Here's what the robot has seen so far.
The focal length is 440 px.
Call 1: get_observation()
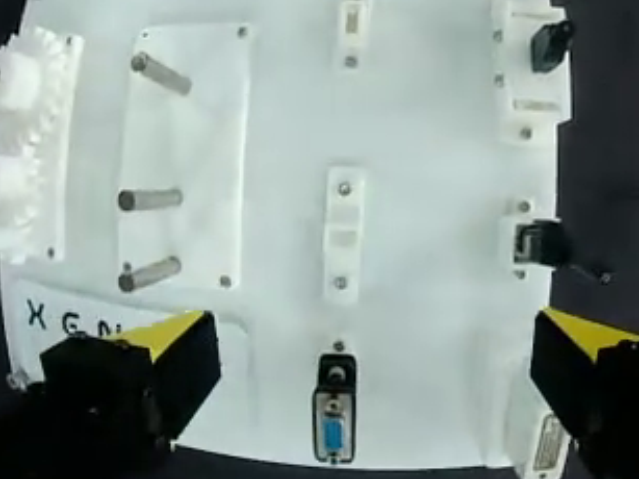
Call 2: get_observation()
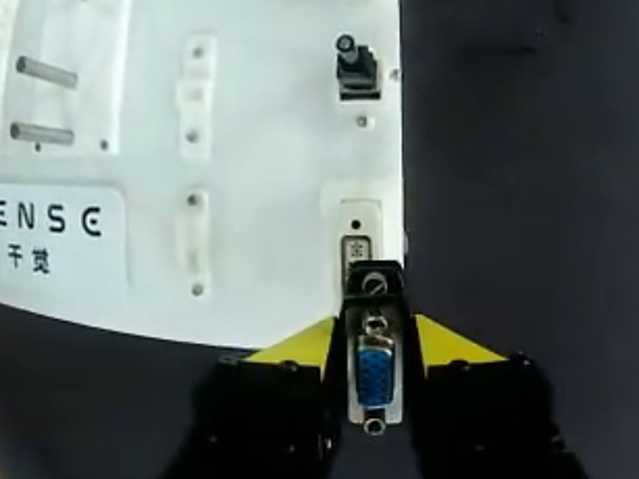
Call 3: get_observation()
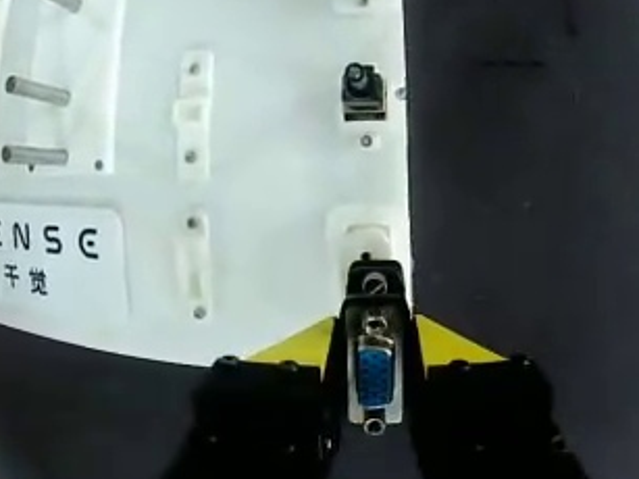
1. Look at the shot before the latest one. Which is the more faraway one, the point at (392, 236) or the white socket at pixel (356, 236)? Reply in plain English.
The point at (392, 236), it's more distant.
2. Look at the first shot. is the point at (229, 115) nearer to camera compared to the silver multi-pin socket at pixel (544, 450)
No
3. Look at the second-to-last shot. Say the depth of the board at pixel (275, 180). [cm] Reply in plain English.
Somewhere near 19.6 cm.
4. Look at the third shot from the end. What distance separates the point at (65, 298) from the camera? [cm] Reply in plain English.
The depth is 20.7 cm.
